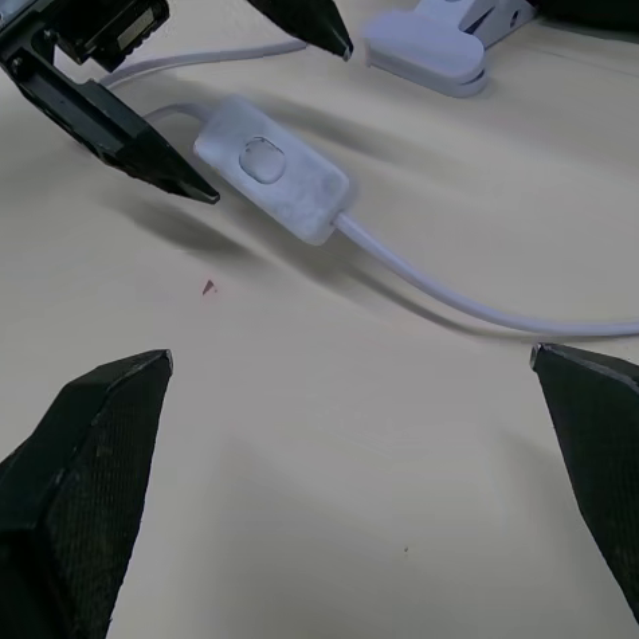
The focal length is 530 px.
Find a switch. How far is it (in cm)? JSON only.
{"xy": [277, 169], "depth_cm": 17.4}
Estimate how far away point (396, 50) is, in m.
0.28
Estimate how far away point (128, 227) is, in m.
0.23
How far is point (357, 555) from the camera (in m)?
0.12
